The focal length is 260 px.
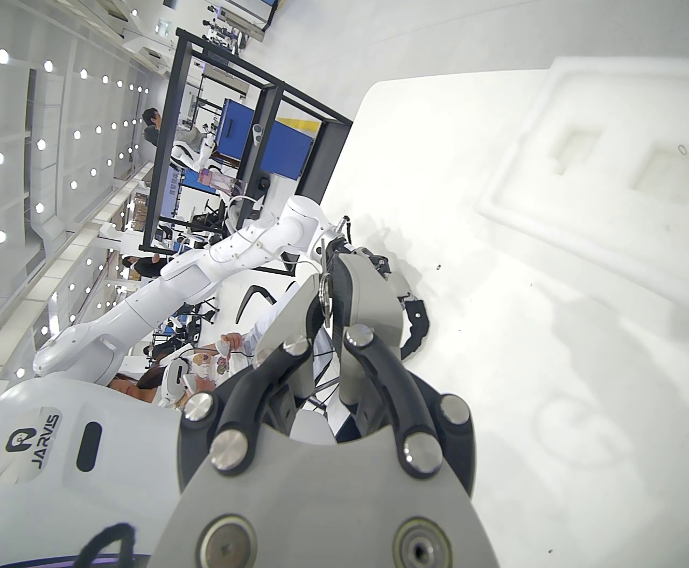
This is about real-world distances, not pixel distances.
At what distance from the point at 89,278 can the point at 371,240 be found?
6514 millimetres

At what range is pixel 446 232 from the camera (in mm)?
424

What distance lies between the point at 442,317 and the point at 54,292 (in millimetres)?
6112

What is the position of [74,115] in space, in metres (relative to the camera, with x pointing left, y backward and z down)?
(4.398, -3.932, -2.665)

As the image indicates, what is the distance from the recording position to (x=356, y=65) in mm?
2015

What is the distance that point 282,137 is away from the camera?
2303mm

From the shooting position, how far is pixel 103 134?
4.756 meters

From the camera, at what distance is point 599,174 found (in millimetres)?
241

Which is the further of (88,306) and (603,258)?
(88,306)

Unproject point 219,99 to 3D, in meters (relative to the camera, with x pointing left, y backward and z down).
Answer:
(1.864, -4.000, -2.808)

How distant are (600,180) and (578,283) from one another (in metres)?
0.111

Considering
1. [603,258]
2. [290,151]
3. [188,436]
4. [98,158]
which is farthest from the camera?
[98,158]

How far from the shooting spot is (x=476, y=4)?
112.1cm

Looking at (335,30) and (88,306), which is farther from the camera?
(88,306)

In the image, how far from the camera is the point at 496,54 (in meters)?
1.020

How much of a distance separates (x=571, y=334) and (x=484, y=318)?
0.101 meters

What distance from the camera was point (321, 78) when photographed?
2563mm
